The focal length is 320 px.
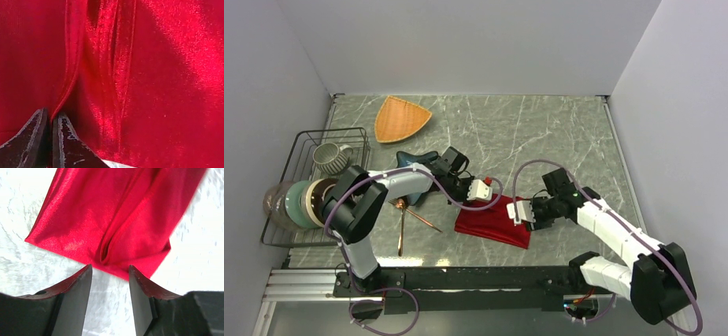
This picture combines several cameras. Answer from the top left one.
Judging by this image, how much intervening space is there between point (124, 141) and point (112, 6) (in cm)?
6.1

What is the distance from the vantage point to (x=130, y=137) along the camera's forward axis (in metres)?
0.15

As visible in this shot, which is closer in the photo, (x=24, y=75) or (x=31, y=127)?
(x=31, y=127)

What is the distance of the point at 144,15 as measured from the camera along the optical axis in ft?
0.45

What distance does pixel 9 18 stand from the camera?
13.4cm

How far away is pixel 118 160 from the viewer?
153 millimetres

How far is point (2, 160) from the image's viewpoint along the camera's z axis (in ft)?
0.28

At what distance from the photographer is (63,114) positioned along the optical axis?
5.35 inches

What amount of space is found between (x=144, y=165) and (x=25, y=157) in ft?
0.26

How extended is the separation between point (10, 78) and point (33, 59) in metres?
0.01

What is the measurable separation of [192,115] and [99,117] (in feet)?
0.13

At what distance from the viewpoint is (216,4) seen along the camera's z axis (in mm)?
135

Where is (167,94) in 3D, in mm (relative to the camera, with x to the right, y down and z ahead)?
(24, 5, 144)

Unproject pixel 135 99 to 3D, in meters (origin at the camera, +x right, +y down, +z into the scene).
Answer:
(0.010, 0.007, 0.145)

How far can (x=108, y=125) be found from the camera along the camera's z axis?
0.476ft

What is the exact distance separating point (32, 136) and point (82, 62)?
0.148ft

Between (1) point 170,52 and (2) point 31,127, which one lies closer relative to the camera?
(2) point 31,127

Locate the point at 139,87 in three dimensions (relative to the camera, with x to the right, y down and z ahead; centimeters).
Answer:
(1.2, 0.2, 14.4)

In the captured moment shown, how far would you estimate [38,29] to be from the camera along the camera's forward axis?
5.38 inches

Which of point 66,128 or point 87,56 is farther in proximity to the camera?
point 87,56

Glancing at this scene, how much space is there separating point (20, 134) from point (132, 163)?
0.07 metres
